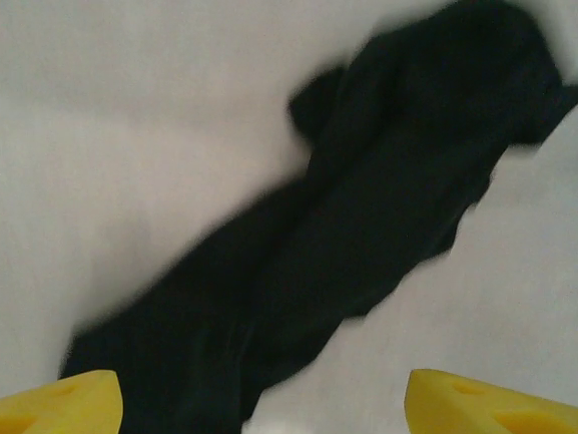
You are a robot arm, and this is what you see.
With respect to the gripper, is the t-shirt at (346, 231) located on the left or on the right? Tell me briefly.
Right.
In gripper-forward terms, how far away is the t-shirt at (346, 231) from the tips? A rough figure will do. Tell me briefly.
0.20 m more.
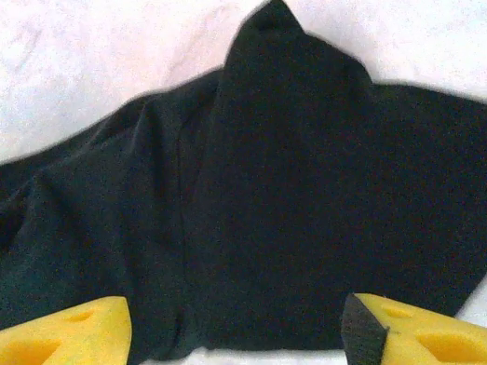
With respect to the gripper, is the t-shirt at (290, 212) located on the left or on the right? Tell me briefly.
Right.
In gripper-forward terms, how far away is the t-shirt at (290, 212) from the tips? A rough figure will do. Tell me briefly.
0.10 m more.
